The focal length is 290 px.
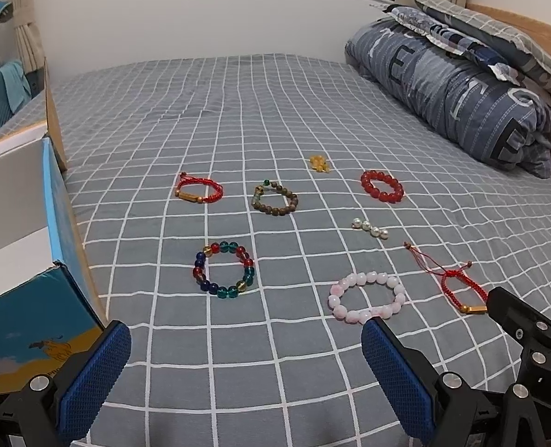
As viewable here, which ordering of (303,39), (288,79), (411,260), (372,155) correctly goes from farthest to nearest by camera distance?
(303,39), (288,79), (372,155), (411,260)

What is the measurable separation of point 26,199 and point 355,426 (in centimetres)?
41.7

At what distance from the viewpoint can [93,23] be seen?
2.736 feet

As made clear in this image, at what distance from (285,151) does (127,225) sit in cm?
30.0

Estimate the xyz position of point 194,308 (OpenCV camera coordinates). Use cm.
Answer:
(-7.0, 7.4, 23.4)

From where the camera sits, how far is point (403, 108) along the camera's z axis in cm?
89.1

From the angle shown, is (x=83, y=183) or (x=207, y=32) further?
(x=207, y=32)

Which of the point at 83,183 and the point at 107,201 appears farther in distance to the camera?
the point at 83,183

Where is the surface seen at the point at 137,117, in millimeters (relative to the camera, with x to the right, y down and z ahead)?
(-351, -285, 645)

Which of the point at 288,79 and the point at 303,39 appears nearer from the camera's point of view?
the point at 288,79

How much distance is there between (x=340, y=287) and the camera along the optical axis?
25.9cm

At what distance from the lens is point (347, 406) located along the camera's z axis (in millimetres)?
171

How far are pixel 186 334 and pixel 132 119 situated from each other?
2.052ft

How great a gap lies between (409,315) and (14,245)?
47.4 cm

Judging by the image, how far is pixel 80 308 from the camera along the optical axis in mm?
141

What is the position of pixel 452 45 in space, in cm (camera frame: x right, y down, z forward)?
(53.7, -53.4, 60.1)

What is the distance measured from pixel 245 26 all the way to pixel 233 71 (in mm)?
281

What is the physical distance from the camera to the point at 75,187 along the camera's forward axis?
363mm

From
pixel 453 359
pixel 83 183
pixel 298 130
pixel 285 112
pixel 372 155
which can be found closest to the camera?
pixel 453 359

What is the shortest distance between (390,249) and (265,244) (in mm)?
146

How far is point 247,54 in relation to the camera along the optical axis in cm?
110.4

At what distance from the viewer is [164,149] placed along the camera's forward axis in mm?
482

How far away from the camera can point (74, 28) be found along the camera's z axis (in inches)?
32.07
